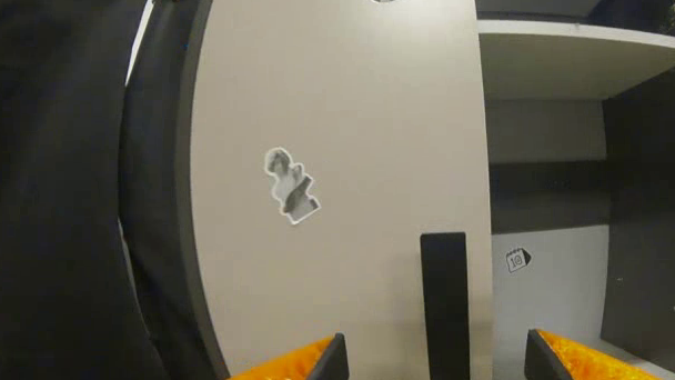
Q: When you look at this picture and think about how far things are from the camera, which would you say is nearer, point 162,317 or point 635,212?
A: point 635,212
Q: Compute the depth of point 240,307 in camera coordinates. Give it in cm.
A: about 29.1 cm
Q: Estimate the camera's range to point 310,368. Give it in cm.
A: about 12.7 cm
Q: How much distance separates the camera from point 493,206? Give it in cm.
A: about 49.2 cm
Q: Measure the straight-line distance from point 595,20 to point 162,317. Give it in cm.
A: about 118.1 cm
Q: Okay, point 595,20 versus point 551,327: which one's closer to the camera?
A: point 595,20
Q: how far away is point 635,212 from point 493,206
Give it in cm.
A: about 21.5 cm
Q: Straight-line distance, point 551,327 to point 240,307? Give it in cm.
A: about 48.3 cm
